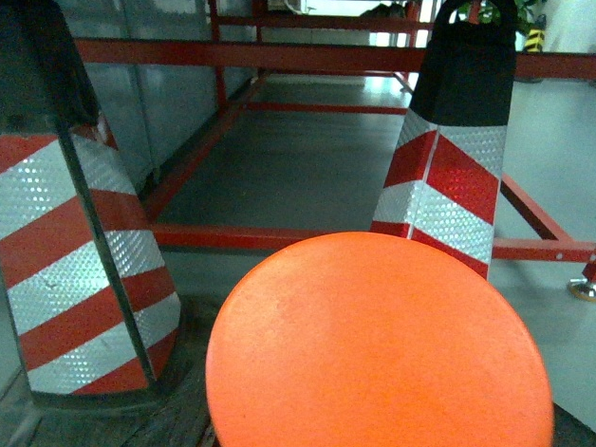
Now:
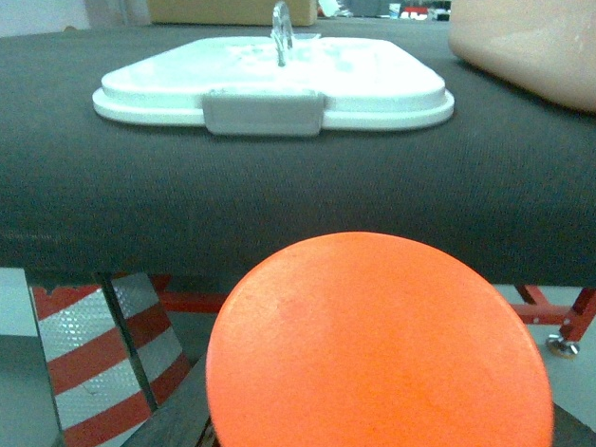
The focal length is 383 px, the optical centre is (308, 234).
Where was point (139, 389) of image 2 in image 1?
[107, 283]
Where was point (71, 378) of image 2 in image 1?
[25, 264]
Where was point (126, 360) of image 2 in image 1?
[91, 242]
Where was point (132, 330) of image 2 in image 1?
[97, 205]
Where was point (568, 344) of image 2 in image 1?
[593, 286]
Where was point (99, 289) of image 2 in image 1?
[55, 141]
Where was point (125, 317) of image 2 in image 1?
[90, 187]
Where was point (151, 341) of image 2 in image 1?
[124, 231]
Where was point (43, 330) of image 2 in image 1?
out of view
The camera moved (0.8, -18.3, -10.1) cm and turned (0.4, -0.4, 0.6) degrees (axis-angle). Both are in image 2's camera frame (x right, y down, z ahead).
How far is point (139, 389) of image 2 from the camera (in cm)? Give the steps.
Same point in image 1: (107, 283)
Lens distortion: small
Without the rotation = (107, 283) rotated by (-0.4, 0.4, -0.6) degrees = (111, 288)
Disparity in y = 288 − 389 = -101 px
Pixels from centre = 288 − 234 = 54 px
Depth = (focal length × move down − pixels from centre × move ahead) ÷ disparity = (383 × (-18.3) − 54 × (-10.1)) ÷ (-101) = (-7008.9 − (-545.4)) ÷ (-101) = -6463.5 ÷ (-101) = 64.0 cm
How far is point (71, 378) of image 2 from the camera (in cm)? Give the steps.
Same point in image 1: (25, 264)
Lens distortion: small
Without the rotation = (25, 264) rotated by (-0.4, 0.4, -0.6) degrees = (29, 269)
Disparity in y = 269 − 378 = -109 px
Pixels from centre = 269 − 234 = 35 px
Depth = (focal length × move down − pixels from centre × move ahead) ÷ disparity = (383 × (-18.3) − 35 × (-10.1)) ÷ (-109) = (-7008.9 − (-353.5)) ÷ (-109) = -6655.4 ÷ (-109) = 61.1 cm
